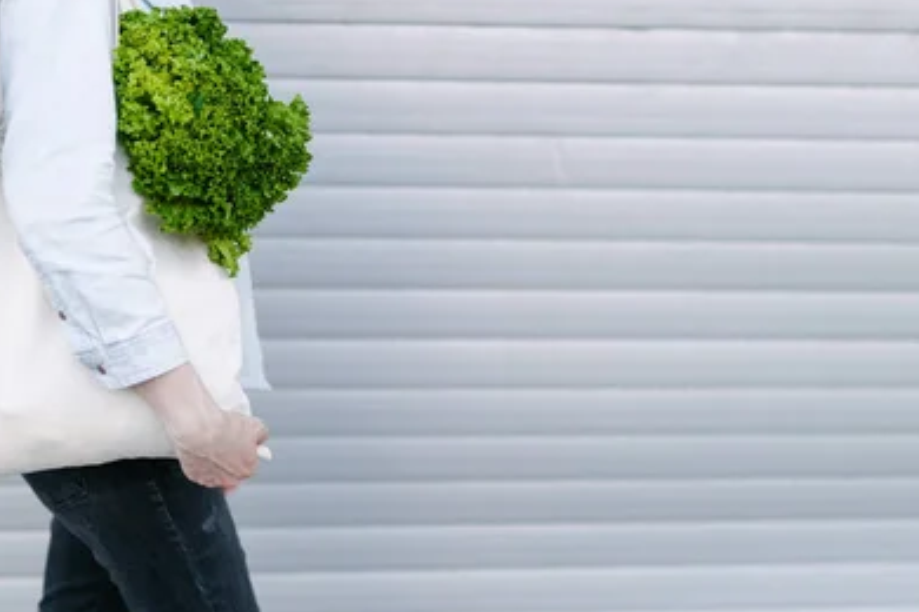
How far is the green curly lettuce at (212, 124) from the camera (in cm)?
182.2
